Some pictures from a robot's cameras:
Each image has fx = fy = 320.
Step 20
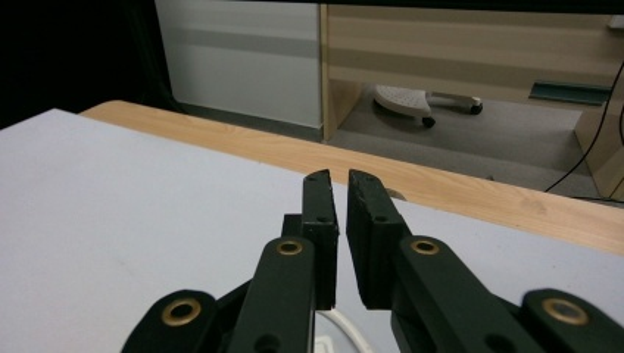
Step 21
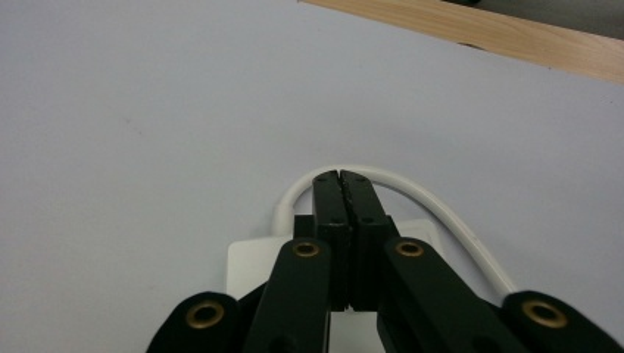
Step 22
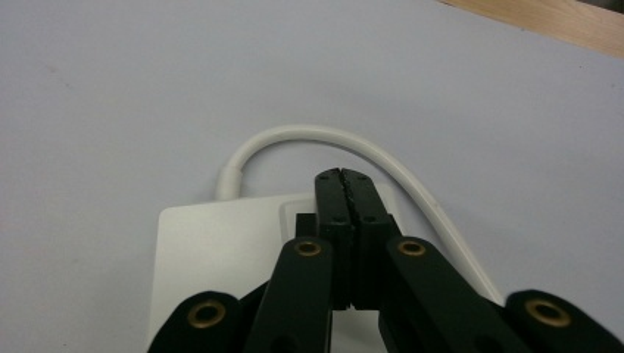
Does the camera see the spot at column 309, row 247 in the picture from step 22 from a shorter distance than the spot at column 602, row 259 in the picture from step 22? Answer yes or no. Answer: Yes
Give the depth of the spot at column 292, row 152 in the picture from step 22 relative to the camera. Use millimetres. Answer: 156
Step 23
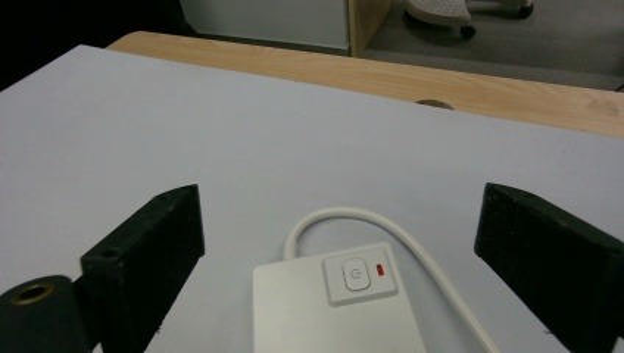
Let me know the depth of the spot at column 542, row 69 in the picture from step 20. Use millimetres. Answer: 1147
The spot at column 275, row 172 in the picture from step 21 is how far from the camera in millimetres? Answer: 179
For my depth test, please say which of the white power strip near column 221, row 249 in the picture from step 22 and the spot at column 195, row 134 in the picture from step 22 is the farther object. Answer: spot at column 195, row 134 in the picture from step 22
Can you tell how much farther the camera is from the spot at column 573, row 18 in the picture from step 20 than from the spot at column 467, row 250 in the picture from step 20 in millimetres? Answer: 774
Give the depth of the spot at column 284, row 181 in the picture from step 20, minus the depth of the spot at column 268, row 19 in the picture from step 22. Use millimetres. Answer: 151
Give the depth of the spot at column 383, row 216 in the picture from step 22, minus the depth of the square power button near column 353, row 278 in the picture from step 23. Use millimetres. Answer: -101
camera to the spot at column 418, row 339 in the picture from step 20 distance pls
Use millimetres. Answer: 62
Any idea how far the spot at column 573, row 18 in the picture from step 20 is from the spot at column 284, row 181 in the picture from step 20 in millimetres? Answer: 1240
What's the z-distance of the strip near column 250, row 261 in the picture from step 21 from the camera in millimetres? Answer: 126
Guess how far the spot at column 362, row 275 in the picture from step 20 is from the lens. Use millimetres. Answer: 81
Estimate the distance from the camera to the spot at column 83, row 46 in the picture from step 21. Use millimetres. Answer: 255
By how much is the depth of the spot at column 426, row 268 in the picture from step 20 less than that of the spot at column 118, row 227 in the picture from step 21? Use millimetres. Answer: 99
